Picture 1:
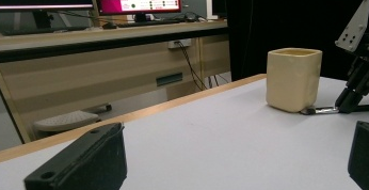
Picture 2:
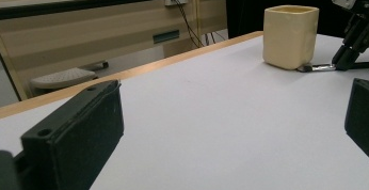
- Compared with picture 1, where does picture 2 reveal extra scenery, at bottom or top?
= bottom
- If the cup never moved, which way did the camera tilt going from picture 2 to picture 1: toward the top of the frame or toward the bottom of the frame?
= toward the top of the frame
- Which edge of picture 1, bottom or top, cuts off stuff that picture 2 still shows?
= bottom
